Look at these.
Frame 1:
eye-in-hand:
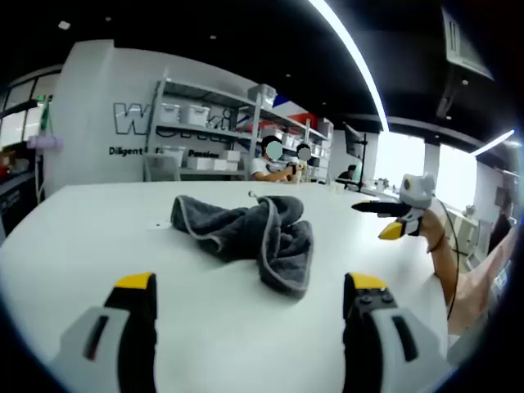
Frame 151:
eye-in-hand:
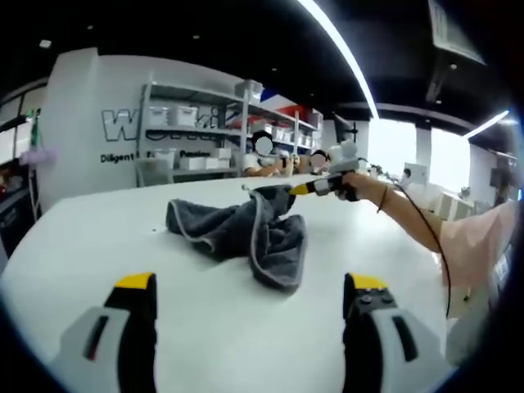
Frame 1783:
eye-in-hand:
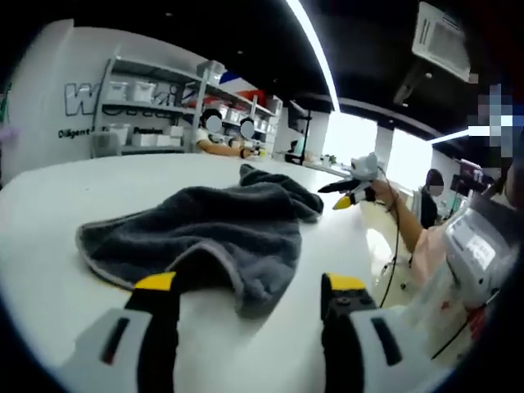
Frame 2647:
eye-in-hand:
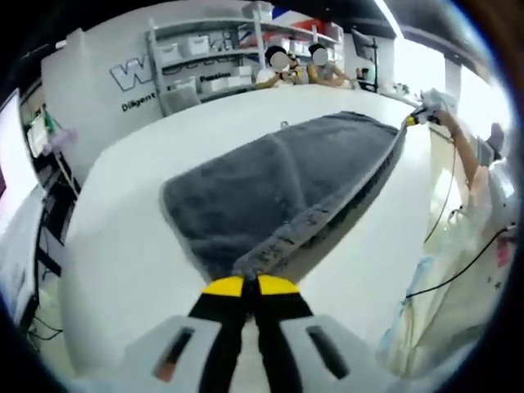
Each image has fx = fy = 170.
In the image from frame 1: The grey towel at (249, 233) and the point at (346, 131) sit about 1.93 metres from each other.
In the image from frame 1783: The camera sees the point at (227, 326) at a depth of 0.11 metres.
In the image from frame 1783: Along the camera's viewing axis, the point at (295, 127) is 1.96 metres out.
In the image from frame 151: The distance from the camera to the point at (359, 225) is 0.46 metres.
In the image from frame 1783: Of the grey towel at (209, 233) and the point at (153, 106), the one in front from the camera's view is the grey towel at (209, 233).
